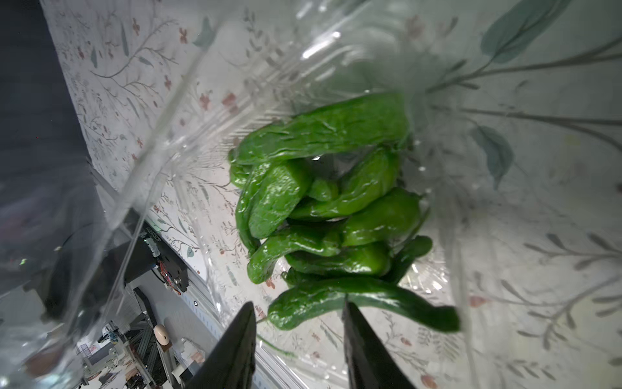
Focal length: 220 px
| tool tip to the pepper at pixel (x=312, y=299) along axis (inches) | 0.5 |
